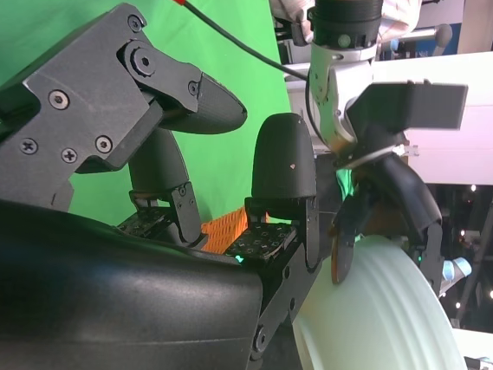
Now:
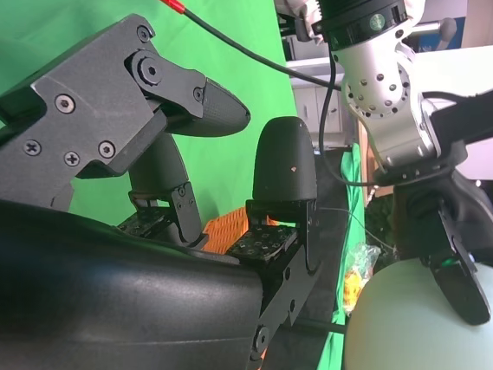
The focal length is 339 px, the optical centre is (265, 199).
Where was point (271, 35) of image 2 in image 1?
[267, 40]
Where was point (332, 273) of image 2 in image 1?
hidden
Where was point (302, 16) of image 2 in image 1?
[299, 21]
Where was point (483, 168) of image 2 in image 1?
[480, 174]
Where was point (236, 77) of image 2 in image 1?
[231, 81]
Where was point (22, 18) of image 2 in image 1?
[16, 22]
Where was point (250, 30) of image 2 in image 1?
[247, 35]
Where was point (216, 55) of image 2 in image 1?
[211, 59]
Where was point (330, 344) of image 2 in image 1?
hidden
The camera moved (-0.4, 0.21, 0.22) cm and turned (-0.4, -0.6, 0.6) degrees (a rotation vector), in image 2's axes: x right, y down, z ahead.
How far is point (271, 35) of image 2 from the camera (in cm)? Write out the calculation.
Match in image 1: (267, 40)
Lens distortion: small
With the camera's turn undone = (267, 40) rotated by (0.4, 0.6, -0.6) degrees = (269, 37)
Disparity in x = 269 - 271 = -2 px, too small to triangulate
Depth: about 72.8 cm
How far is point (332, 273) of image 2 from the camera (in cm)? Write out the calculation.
Match in image 1: hidden, so can't triangulate
Depth: about 106.6 cm
